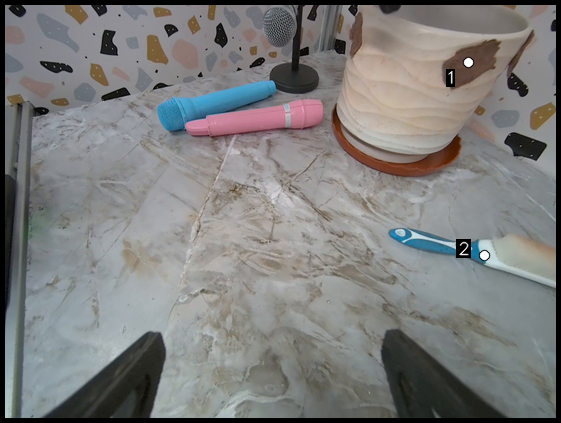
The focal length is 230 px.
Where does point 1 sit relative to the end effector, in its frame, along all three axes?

right: 20.6 cm, up: 10.8 cm, forward: 22.5 cm

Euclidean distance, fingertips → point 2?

~29.6 cm

